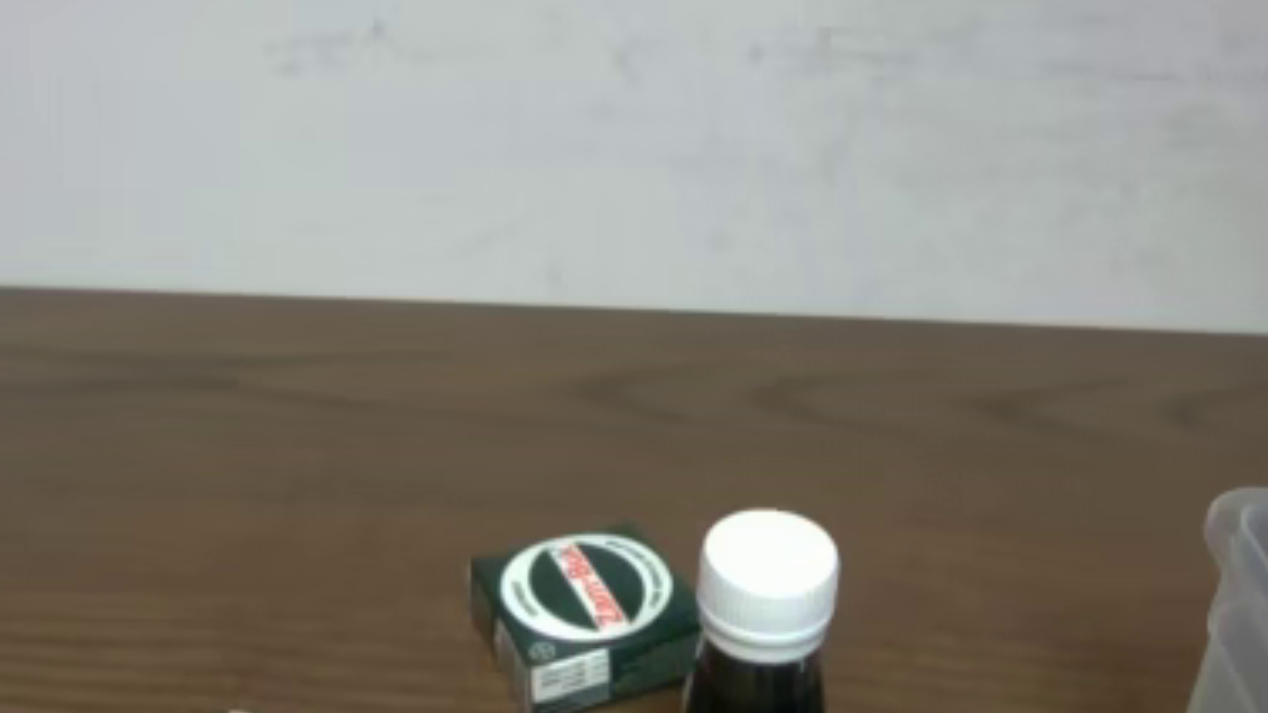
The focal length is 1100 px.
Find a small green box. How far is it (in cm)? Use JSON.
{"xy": [583, 607], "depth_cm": 34.9}
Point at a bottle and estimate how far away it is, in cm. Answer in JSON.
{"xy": [771, 566], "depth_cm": 22.9}
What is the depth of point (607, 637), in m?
0.340
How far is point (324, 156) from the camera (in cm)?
57.7
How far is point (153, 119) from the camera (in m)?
0.568
